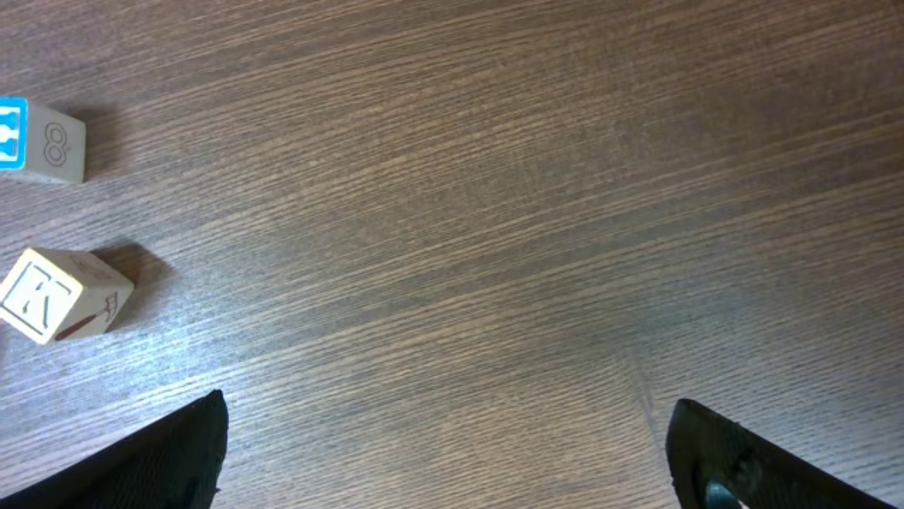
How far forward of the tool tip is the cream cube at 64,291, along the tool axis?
~3.5 in.
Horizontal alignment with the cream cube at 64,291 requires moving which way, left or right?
Left.
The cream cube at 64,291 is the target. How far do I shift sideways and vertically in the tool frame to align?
Left by 6.2 in / down by 0.8 in.
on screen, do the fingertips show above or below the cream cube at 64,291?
Below.
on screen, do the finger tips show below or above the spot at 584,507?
Above.
